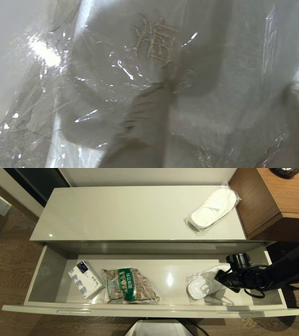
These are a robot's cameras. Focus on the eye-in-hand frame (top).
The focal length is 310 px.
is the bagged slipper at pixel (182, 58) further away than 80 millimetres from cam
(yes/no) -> Yes.
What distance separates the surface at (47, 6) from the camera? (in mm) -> The camera is 134 millimetres from the surface at (47, 6).
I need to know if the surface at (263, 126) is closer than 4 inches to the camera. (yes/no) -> No.
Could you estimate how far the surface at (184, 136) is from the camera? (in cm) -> I'd estimate 15 centimetres.
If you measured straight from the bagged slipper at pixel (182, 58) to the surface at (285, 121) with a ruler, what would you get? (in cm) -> Just about 6 centimetres.
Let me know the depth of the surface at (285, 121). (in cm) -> It's about 13 centimetres away.
